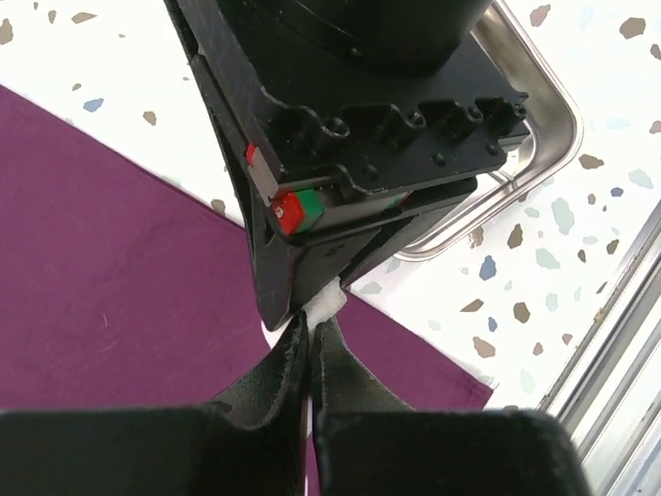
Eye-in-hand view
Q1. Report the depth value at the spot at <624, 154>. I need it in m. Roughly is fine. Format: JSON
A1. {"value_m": 0.31}

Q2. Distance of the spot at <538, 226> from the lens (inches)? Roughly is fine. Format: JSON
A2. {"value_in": 12}

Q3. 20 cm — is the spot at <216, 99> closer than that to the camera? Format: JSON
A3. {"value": true}

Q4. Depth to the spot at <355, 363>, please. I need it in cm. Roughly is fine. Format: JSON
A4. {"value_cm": 10}

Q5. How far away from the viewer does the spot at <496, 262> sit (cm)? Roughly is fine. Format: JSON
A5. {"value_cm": 31}

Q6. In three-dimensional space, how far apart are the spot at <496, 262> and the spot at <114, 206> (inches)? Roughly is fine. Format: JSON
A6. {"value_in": 11}

